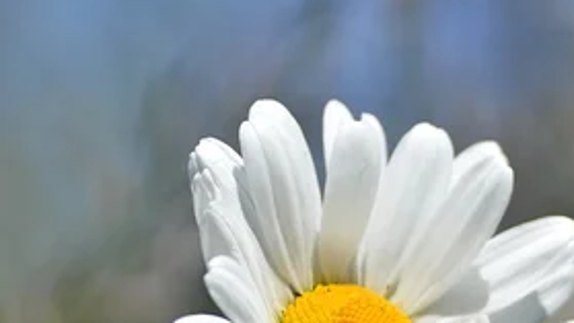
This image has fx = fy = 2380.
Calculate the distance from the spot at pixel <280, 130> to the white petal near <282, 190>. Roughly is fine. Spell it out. six millimetres
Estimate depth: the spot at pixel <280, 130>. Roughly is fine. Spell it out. two hundred eight millimetres
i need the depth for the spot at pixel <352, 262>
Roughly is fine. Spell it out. two hundred twenty-four millimetres
